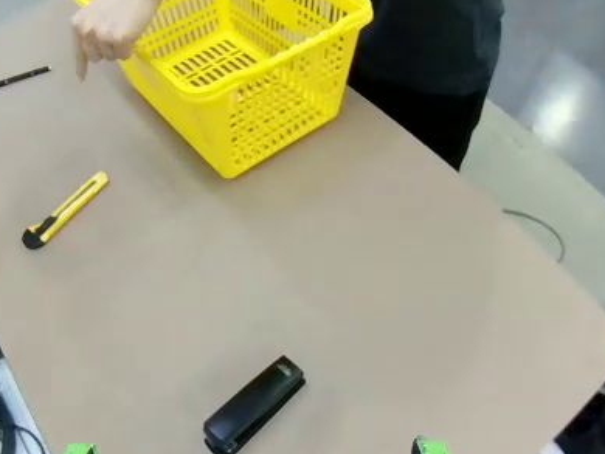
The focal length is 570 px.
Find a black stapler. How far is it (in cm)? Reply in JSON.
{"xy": [253, 408], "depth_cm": 52.7}
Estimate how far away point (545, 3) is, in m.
2.263
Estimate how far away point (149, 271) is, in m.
0.668
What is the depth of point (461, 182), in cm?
68.2
